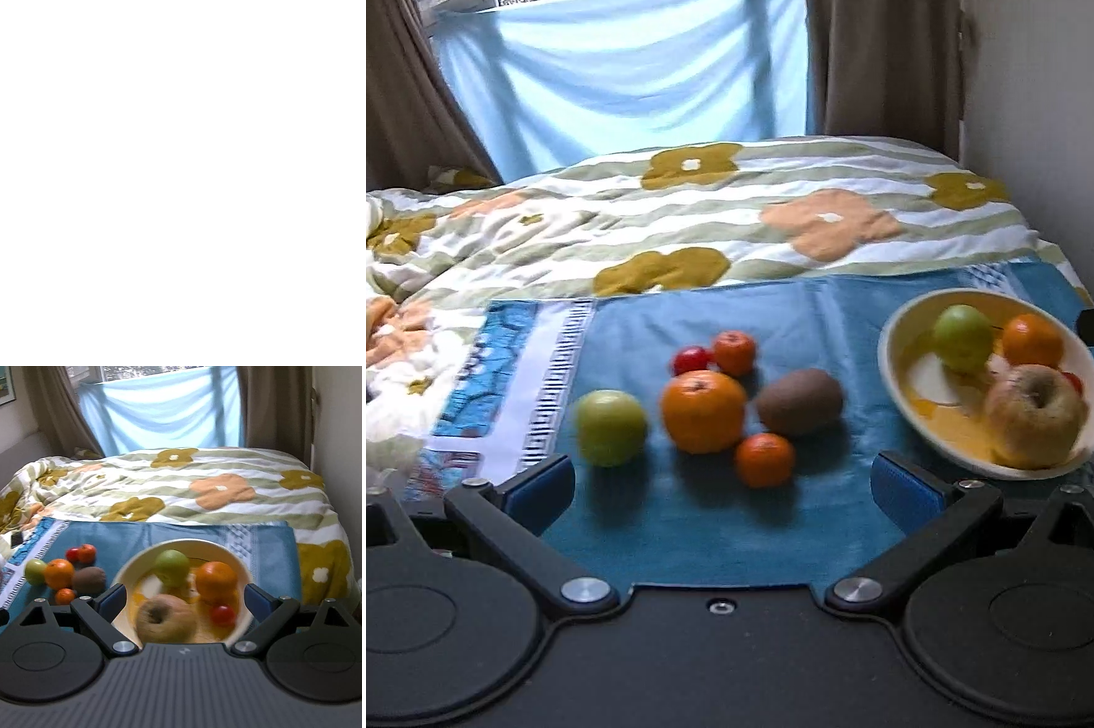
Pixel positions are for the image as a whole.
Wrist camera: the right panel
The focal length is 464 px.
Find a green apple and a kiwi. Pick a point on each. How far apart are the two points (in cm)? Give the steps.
Green apple: at (962, 337), depth ≈ 32.4 cm
Kiwi: at (800, 402), depth ≈ 31.6 cm
Gap in the image plane ≈ 14.0 cm
Depth gap = 32.4 − 31.6 = 0.8 cm
Distance = √(gap in the image plane² + depth gap²) = √(14.0² + 0.8²) = 14.0 cm
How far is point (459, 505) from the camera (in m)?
0.082
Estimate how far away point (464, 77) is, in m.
1.288
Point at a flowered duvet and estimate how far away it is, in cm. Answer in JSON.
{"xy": [730, 214], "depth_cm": 97.1}
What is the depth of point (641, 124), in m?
1.507
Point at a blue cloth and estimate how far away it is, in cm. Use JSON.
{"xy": [668, 518], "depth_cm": 29.2}
